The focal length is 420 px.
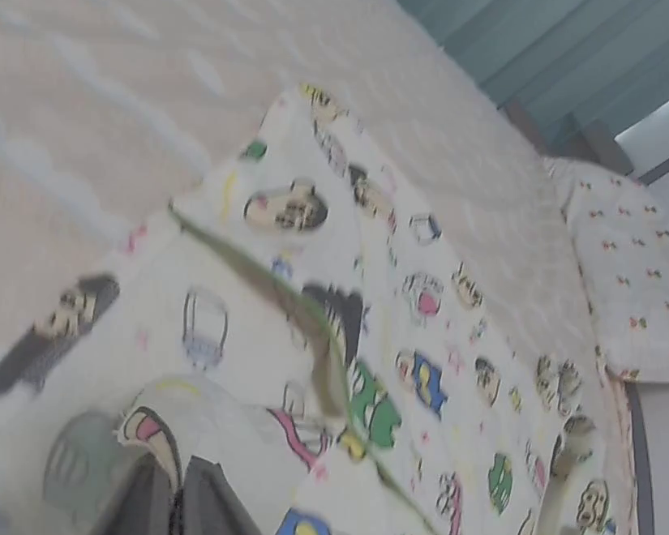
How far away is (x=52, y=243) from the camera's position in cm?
14.0

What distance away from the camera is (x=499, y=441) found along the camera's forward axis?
1.128 feet

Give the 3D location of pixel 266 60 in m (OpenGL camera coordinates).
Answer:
(-0.049, 0.176, -0.333)

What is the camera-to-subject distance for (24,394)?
0.365ft

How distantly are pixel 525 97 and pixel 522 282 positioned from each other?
1267 millimetres

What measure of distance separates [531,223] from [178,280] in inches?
28.64

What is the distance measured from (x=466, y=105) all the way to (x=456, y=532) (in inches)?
31.43

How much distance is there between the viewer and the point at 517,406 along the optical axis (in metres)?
0.39

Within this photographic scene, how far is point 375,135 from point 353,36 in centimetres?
22.7

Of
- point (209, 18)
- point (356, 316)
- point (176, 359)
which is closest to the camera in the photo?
point (176, 359)

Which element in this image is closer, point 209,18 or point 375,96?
point 209,18

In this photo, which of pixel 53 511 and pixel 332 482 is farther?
pixel 332 482

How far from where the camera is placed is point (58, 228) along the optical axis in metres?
0.14

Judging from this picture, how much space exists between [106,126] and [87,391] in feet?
0.44

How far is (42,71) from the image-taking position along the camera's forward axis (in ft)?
0.55

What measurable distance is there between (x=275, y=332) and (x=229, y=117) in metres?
0.15

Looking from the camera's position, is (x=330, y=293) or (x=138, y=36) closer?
(x=330, y=293)

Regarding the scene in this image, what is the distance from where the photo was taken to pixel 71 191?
6.11 inches

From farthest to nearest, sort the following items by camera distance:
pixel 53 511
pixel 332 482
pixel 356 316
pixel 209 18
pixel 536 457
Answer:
1. pixel 536 457
2. pixel 209 18
3. pixel 356 316
4. pixel 332 482
5. pixel 53 511

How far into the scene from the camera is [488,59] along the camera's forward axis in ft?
4.57

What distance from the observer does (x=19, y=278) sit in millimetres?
124

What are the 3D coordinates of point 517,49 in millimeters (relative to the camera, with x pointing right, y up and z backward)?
(661, 701, -1353)

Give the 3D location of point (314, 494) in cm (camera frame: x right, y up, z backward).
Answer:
(-0.4, -10.1, -18.0)
